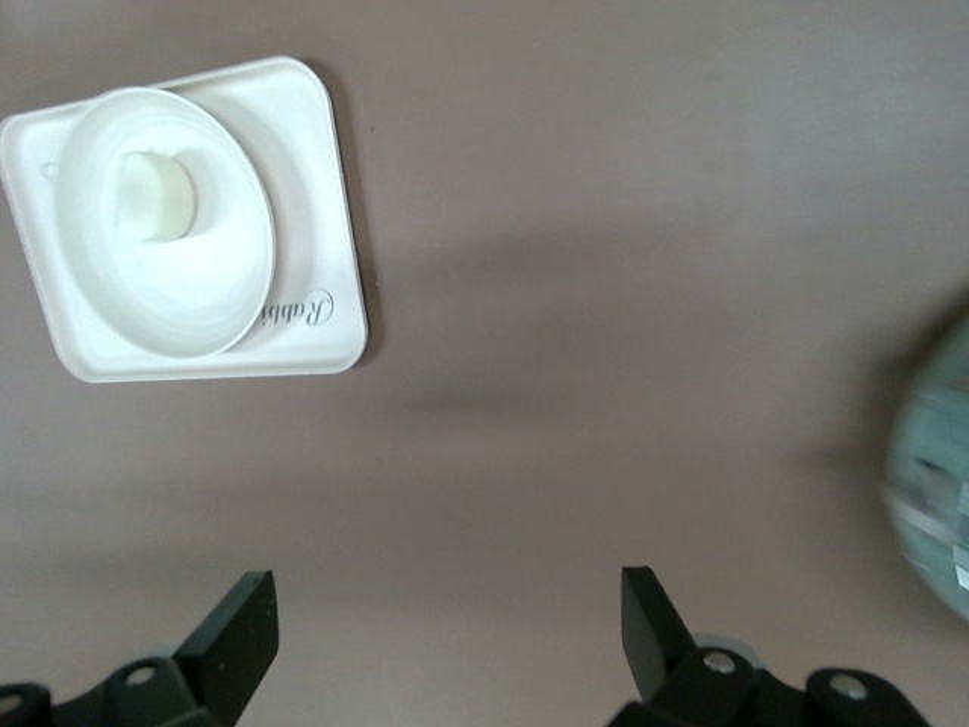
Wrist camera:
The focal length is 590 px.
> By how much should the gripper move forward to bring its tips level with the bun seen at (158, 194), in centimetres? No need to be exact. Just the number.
26
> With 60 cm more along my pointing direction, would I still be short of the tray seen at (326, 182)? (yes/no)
No.
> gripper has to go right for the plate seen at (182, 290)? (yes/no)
No.
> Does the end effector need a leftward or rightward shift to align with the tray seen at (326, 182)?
left
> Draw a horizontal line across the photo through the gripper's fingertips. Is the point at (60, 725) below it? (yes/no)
Yes.
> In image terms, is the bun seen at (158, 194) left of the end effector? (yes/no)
Yes.
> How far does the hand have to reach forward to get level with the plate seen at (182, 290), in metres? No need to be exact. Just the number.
0.32
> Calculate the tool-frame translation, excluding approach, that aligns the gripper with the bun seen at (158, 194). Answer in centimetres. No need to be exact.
22 left and 15 up
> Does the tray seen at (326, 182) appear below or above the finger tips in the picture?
Above.
